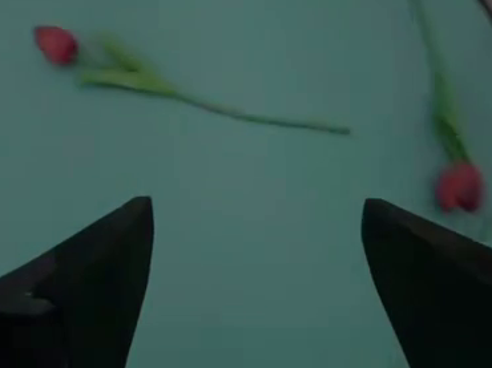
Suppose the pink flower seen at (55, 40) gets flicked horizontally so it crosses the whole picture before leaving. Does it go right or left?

right

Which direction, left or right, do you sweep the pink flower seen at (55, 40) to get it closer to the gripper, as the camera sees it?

right

